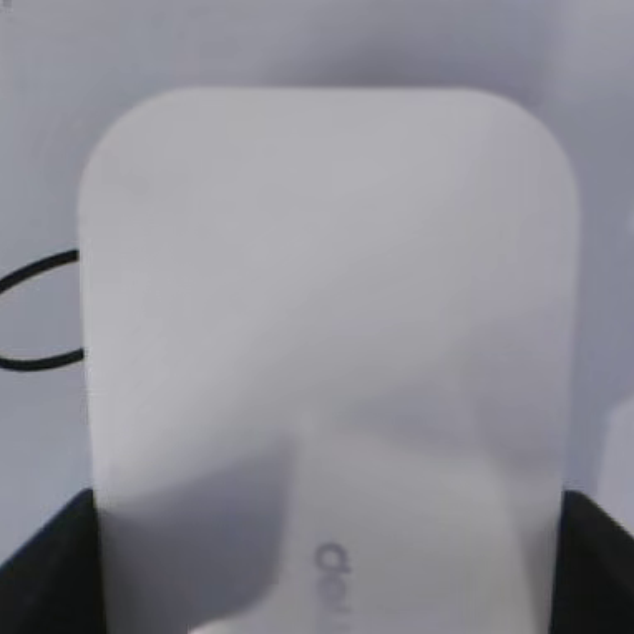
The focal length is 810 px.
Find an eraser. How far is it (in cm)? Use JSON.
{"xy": [324, 367], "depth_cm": 10.0}
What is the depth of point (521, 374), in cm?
10.0
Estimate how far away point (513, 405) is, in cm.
10.1
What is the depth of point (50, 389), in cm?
15.0
